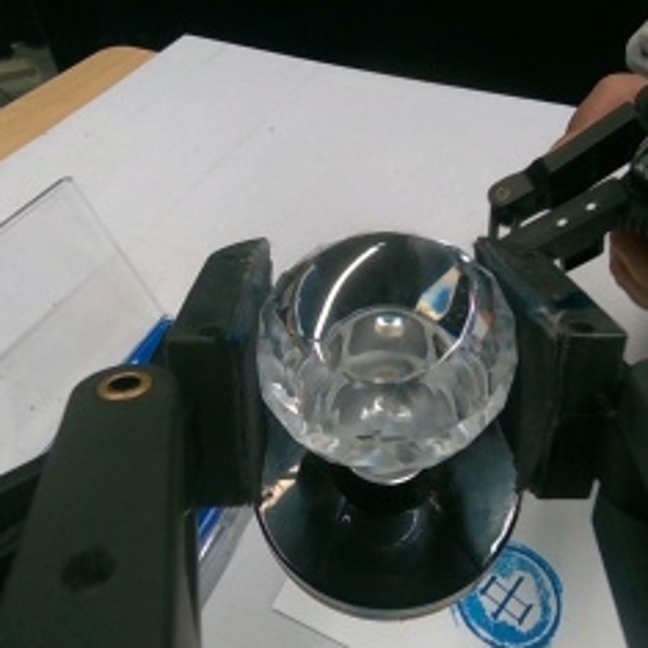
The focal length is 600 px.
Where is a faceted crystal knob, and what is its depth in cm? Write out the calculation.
Position in the image: (387, 340)
Endpoints: (277, 414), (497, 288)
Size in the image = √((497 - 277)² + (414 - 288)²) = 254 px
Physical size ≈ 4.0 cm
Distance from the camera = focal length · physical size / size in the image = 600 · 4.0 / 254 = 9.4 cm
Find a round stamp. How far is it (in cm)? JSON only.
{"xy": [511, 610], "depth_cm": 22.6}
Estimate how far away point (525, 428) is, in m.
0.092
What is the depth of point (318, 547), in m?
0.104
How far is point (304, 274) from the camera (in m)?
0.100
